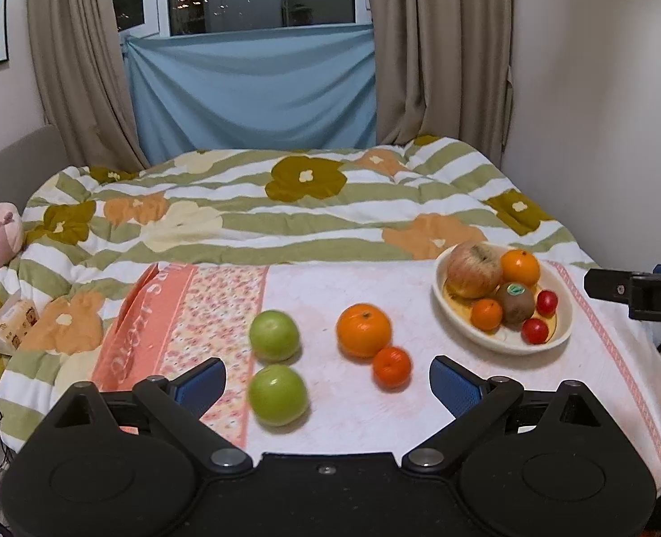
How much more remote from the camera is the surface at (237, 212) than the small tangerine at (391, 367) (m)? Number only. 0.620
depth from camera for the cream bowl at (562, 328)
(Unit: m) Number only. 0.335
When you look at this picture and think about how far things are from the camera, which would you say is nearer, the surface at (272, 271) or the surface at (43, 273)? surface at (272, 271)
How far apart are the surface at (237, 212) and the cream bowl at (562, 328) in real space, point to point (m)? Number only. 0.833
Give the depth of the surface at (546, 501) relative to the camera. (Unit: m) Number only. 0.039
